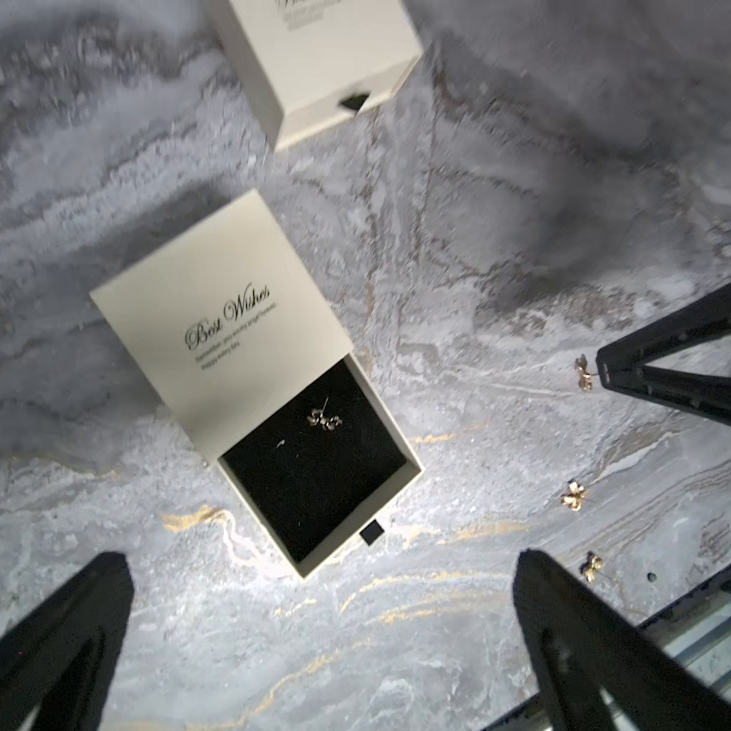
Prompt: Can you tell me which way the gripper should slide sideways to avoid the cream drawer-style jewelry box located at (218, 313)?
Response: Right

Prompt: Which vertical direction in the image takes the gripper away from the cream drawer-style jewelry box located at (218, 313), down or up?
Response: Down

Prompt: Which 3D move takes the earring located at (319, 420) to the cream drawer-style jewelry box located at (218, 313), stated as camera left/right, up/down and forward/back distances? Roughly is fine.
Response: 4 centimetres left / 4 centimetres up / 2 centimetres back

